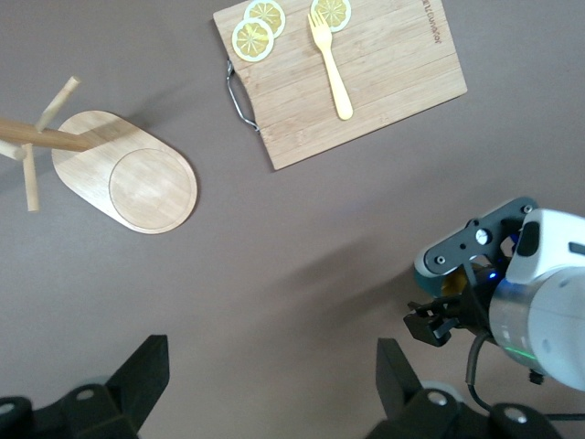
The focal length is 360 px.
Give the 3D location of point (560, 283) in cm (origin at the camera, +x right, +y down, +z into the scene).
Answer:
(17.2, 3.9, 22.7)

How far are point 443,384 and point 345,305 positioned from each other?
0.243m

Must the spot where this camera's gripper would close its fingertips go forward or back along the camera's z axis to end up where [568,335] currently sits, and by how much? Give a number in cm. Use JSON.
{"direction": "forward", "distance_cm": 4.6}

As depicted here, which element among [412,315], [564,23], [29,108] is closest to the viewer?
[412,315]

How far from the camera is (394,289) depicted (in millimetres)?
604

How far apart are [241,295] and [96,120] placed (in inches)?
13.44

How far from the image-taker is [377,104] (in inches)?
21.45

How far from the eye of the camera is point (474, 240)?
0.299 m

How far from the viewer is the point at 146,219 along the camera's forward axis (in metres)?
0.537

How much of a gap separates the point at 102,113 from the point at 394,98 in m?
0.435

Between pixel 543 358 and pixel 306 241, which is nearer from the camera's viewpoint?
pixel 543 358

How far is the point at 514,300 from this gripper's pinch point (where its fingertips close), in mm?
193

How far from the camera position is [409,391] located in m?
0.113

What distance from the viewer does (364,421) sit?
2.073 feet

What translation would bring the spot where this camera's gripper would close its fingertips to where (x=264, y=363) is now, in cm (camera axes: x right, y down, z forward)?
(-4.2, 17.5, 43.3)

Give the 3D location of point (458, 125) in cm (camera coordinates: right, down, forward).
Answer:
(26.7, -16.0, 57.6)

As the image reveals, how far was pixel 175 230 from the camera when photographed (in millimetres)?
553

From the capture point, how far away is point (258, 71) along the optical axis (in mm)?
519

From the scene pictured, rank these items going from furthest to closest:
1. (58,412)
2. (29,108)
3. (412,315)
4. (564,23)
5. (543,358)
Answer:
1. (564,23)
2. (29,108)
3. (412,315)
4. (543,358)
5. (58,412)

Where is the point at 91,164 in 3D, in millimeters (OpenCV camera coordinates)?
(-299, -87, 517)

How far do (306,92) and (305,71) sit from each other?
3.0cm

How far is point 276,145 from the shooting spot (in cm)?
53.7

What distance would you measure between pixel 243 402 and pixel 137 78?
547mm

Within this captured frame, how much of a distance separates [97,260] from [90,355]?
158 mm

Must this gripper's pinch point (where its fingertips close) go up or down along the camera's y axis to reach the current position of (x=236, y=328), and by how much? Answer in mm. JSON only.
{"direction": "down", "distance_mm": 112}

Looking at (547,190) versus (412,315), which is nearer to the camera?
(412,315)

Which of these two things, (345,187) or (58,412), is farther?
(345,187)
